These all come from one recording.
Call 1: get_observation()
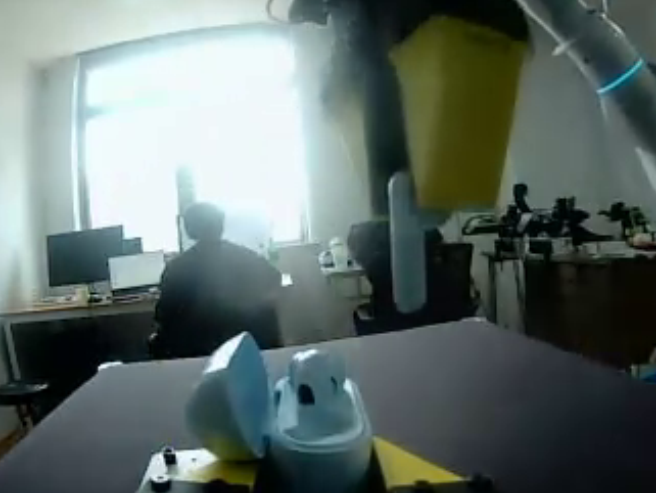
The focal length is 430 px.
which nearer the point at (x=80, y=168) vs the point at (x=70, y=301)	The point at (x=70, y=301).
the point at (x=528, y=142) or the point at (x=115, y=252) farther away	The point at (x=528, y=142).
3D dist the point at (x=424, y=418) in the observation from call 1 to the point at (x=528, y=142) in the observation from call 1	2.91 m.
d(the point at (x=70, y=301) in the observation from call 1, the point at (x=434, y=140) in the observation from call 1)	2.34 m.
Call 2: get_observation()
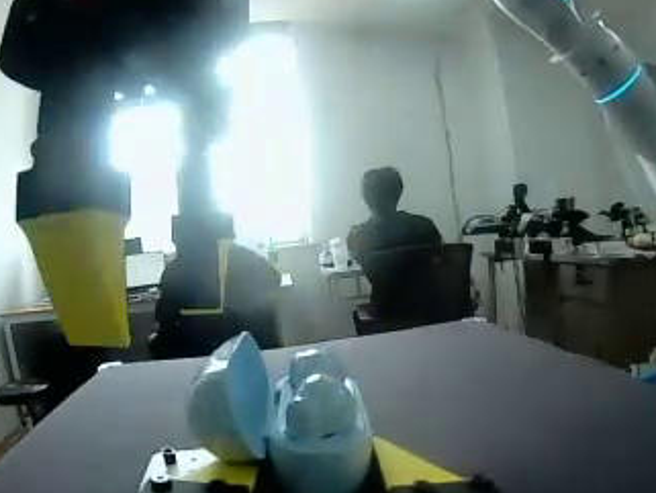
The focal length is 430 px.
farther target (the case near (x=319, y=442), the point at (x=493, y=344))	The point at (x=493, y=344).
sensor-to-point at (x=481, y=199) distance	3.11 m.
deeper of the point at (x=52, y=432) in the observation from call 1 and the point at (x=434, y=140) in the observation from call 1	The point at (x=52, y=432) in the observation from call 1.
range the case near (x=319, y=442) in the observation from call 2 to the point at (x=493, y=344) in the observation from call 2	0.56 m.
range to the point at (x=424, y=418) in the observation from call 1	0.37 m.
